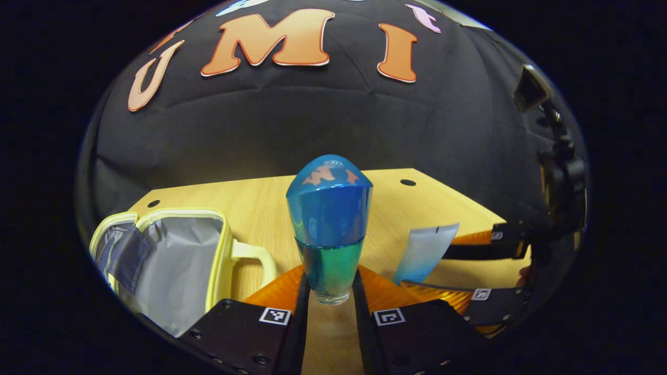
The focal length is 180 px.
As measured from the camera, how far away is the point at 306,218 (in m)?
0.075

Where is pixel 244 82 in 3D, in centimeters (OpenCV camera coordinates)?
(-24.5, -33.4, 34.6)

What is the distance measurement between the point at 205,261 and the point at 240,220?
0.158m

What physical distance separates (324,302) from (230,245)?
6.97 inches

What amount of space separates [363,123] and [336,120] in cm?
9.0

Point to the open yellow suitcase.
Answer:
(166,263)

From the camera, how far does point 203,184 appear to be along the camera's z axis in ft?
1.677

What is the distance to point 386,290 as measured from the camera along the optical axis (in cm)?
9.3

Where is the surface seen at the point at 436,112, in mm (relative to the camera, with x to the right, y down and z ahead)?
(405, -339, 526)

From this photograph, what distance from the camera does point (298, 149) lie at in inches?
20.62

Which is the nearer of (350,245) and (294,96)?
(350,245)

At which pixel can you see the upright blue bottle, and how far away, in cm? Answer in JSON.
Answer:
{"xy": [329, 225], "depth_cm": 7.3}

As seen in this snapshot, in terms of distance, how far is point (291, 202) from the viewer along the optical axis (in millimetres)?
76

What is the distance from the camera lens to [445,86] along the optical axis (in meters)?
0.459

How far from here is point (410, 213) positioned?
36.6 cm

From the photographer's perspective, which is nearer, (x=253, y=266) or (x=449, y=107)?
(x=253, y=266)

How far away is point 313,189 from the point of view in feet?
0.223

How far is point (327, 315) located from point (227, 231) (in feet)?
0.628
